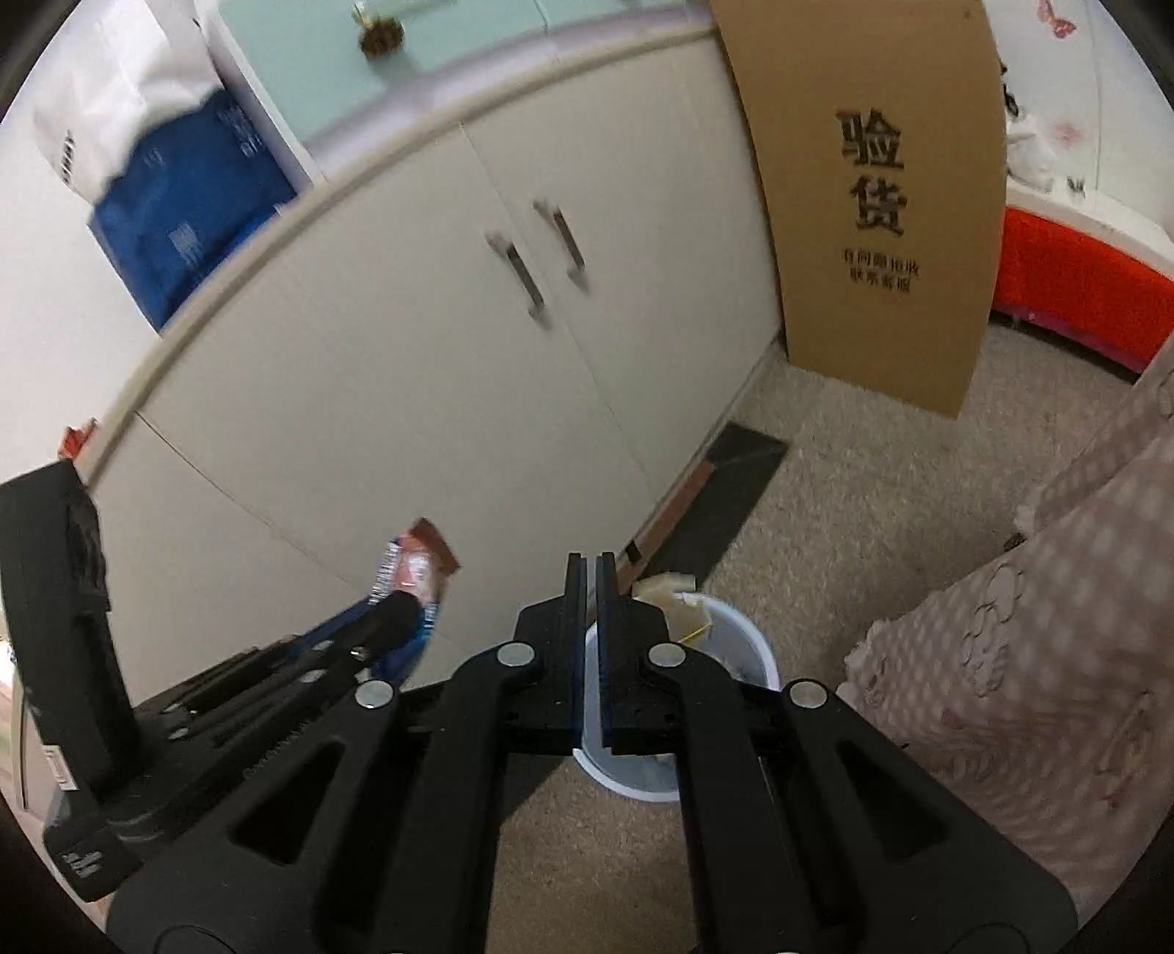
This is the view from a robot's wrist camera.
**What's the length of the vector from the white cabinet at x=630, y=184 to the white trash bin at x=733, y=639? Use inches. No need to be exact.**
about 22 in

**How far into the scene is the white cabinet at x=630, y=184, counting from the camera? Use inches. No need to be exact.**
about 19 in

